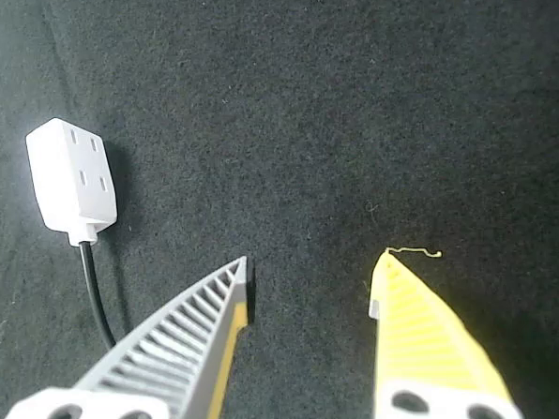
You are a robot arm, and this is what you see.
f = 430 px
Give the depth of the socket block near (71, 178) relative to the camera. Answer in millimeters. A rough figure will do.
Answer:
187 mm.
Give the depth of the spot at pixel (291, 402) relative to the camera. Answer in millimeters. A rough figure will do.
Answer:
156 mm.
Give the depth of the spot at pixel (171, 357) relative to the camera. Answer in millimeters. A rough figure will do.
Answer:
87 mm.
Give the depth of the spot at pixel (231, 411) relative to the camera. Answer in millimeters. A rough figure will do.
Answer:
164 mm.
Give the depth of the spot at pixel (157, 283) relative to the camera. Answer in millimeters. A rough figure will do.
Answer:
188 mm.
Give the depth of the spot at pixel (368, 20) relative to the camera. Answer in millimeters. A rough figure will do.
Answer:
175 mm.
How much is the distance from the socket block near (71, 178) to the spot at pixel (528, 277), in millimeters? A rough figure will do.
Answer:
180 mm.
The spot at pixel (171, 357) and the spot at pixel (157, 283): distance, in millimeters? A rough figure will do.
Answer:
106 mm.
